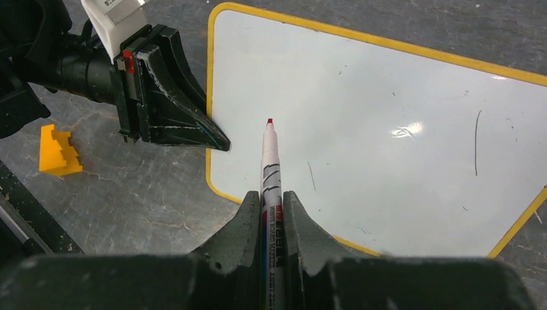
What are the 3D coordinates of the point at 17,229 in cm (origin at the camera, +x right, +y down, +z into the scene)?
(-34.6, 10.1, 42.7)

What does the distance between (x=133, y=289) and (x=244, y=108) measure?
280 mm

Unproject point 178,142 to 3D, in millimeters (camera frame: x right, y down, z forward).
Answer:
(-98, -12, 329)

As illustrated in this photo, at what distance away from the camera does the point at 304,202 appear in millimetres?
331

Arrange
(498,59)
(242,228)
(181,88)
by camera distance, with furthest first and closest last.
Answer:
(498,59) → (181,88) → (242,228)

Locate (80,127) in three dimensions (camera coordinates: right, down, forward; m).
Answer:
(-0.278, -0.040, 0.457)

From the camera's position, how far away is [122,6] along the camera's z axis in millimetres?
239

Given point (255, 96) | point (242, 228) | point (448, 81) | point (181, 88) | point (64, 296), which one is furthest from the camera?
point (181, 88)

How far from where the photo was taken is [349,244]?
32.2 centimetres

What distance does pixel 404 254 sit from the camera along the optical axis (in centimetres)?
29.8

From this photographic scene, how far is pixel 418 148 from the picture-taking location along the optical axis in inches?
9.93

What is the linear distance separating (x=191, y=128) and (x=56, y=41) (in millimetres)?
136

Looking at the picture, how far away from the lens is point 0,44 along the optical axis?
25.7cm

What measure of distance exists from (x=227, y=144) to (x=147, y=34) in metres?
0.126

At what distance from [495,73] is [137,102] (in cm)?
29.4

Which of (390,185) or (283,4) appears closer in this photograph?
(390,185)

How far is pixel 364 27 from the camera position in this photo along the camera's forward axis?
0.436 m

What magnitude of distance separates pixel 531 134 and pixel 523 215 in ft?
0.233

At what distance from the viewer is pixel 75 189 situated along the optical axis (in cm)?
43.0

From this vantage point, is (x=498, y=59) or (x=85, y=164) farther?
(x=85, y=164)

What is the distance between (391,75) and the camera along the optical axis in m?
0.239

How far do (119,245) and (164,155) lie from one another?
0.417 feet

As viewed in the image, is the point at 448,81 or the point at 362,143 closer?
the point at 448,81
